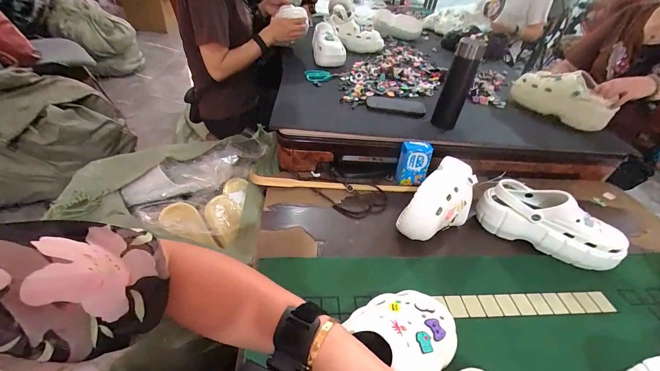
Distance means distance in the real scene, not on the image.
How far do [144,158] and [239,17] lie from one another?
0.624 meters

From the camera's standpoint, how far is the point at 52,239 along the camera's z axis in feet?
0.787

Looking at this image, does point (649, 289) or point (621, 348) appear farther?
point (649, 289)

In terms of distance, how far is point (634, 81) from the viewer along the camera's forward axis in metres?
0.743

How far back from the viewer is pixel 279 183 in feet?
2.286

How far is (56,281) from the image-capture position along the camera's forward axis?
222mm

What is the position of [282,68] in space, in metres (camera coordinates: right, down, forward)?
(-0.166, -0.404, 1.006)

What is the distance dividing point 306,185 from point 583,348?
22.67 inches

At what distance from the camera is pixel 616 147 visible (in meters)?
0.794

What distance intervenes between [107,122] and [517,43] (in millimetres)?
2281

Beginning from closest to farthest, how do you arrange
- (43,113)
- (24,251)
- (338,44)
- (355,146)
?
(24,251) < (355,146) < (338,44) < (43,113)

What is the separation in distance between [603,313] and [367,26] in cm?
128.9

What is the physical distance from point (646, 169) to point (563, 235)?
33.50 inches

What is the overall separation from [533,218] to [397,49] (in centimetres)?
101.4

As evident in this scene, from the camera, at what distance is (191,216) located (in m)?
0.608

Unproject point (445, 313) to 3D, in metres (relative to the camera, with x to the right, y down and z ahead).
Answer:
(0.160, 0.177, 0.401)

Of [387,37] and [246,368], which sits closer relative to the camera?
[246,368]

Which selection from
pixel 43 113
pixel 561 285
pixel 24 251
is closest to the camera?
pixel 24 251

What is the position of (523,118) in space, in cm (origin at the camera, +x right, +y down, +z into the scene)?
(58.6, -20.2, 87.9)

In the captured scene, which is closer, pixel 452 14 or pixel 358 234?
pixel 358 234

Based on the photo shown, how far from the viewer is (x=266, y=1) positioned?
106.1cm

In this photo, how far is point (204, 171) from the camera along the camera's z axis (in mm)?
705

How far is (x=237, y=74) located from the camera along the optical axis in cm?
87.1
